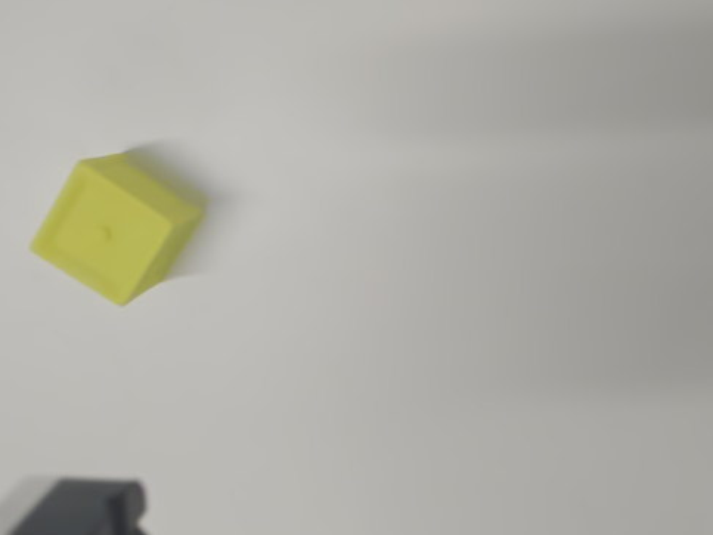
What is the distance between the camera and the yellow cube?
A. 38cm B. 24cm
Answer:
A
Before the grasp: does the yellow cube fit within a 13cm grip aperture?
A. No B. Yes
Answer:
B
